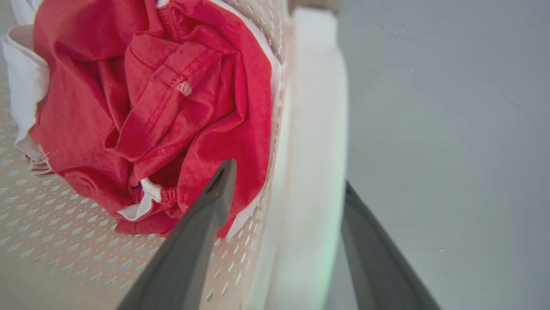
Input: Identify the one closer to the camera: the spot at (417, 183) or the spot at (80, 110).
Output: spot at (80, 110)
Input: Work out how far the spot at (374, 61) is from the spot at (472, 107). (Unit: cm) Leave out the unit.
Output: 10.1
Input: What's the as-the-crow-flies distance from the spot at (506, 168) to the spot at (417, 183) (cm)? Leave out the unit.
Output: 8.7
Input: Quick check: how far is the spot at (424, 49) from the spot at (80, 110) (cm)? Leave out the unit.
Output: 29.4
